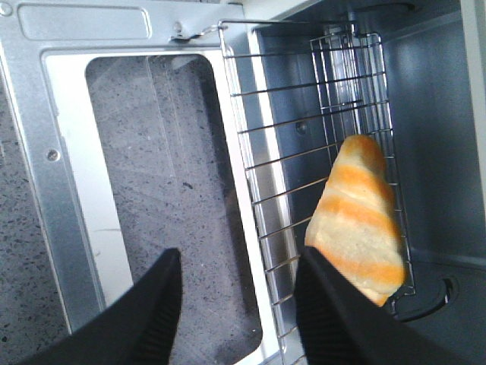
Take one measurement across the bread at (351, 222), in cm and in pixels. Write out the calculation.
Actual size ≈ 6.4 cm
Endpoints: (306, 231), (393, 215)
Apparent size = √((393 − 306)² + (231 − 215)²) = 88 px
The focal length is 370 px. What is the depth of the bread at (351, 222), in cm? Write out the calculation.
Distance from the camera = focal length × actual size ÷ apparent size = 370 × 6.4 ÷ 88 = 26.9 cm
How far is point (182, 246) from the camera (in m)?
0.30
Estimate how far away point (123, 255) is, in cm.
23.6
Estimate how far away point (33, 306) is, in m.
0.21
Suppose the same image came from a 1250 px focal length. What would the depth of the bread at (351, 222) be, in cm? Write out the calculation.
Distance from the camera = focal length × actual size ÷ apparent size = 1250 × 6.4 ÷ 88 = 90.9 cm
